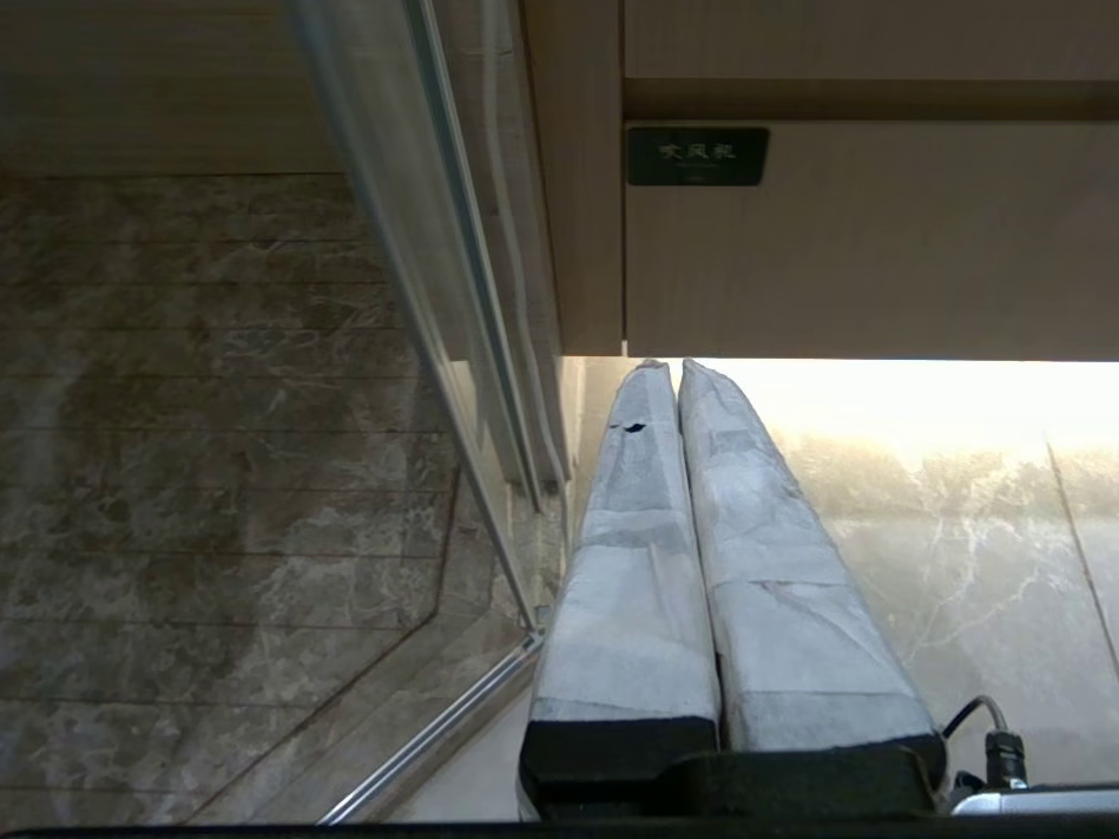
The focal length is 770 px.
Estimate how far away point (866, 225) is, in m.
0.564
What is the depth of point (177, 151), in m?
1.058
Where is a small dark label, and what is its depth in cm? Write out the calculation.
Location: (682, 156)
Edge pixels: (626, 156), (764, 156)
Apparent span = 764 - 626 = 138 px
True span ~ 9.2 cm
Depth = focal length * true span / apparent span = 770 * 9.2 / 138 = 51.3 cm
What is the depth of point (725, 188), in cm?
53.8
